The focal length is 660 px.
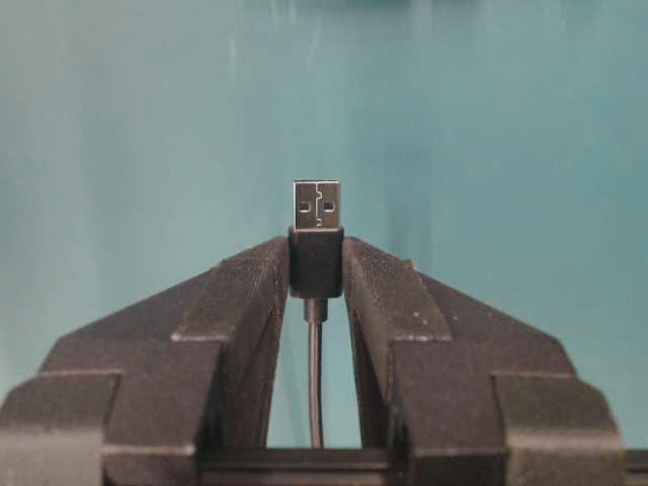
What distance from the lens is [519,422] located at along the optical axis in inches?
2.78

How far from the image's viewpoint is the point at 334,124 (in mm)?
199

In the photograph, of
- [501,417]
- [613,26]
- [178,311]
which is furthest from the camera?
[613,26]

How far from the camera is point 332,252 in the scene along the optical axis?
0.166 metres

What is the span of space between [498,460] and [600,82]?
0.163 meters

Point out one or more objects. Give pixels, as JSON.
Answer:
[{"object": "USB cable", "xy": [316, 258]}]

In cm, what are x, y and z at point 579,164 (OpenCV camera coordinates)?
(8.0, -2.7, 20.3)

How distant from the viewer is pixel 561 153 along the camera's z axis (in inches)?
7.94

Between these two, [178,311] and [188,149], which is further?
[188,149]

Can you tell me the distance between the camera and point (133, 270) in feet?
0.675

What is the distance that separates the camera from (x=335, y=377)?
215mm

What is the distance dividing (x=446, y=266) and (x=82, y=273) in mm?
114

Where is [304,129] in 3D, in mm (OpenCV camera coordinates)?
(-5, -37, 199)

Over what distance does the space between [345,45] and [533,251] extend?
86 mm

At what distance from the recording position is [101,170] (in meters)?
0.199

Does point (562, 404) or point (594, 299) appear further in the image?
point (594, 299)

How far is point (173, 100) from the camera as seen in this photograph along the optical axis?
0.196 m
